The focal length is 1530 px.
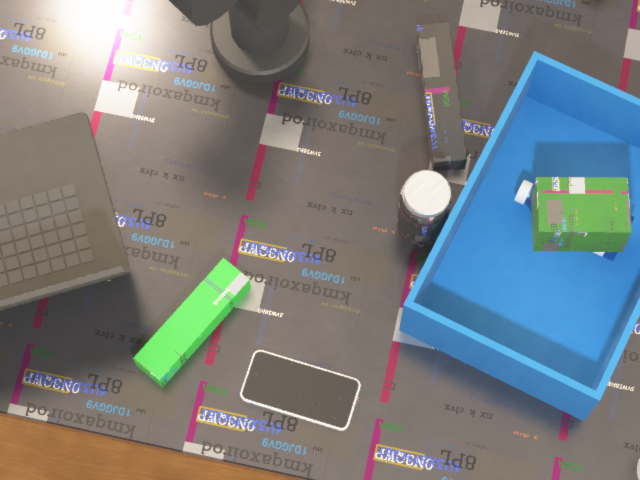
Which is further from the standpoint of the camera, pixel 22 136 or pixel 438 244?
pixel 22 136

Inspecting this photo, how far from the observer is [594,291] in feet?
6.497

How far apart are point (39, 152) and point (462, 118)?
56.8 centimetres

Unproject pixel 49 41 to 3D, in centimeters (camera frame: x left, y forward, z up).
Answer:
(37.2, 210.0, 27.3)

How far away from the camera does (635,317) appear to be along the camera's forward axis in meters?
1.848

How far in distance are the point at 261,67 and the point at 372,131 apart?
17.2 cm

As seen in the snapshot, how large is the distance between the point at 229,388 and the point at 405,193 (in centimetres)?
33.5

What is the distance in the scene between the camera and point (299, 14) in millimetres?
2072

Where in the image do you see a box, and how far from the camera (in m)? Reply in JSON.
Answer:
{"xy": [441, 97], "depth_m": 2.032}

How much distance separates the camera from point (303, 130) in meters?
2.056

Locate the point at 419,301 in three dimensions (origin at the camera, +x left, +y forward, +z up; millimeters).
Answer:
(-127, 1950, -78)

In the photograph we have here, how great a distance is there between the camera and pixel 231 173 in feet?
6.684

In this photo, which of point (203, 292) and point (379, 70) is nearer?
point (203, 292)

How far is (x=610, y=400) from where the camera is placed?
1.938 meters

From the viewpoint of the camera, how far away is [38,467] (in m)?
2.730

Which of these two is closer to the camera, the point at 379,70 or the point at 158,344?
the point at 158,344

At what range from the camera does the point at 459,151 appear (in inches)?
79.02

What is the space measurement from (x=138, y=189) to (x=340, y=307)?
31.3cm
